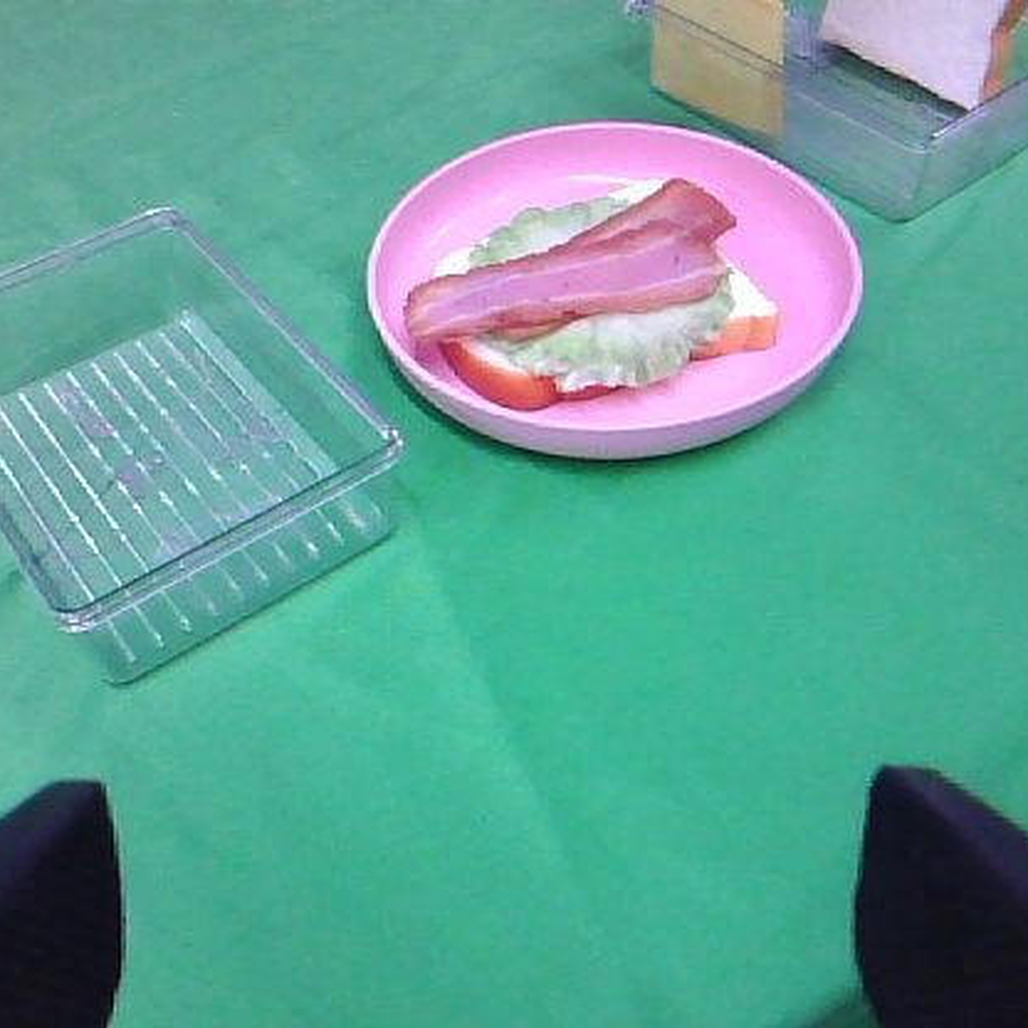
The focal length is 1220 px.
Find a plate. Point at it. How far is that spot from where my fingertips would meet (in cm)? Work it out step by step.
Where the fingertips would meet: pixel (483, 859), depth ≈ 12.1 cm
Plate: pixel (789, 240), depth ≈ 55.2 cm
Forward = object depth - fingertip depth = 55.2 - 12.1 = 43.1 cm
Right of the fingertips ≈ 13.7 cm
Down from the fingertips ≈ -16.6 cm
Straight-line distance = √(forward² + right² + down²) = √(43.1² + 13.7² + (-16.6)²) = 48.2 cm
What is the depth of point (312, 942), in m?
0.368
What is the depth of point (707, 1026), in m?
0.349
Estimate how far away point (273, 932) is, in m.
0.371
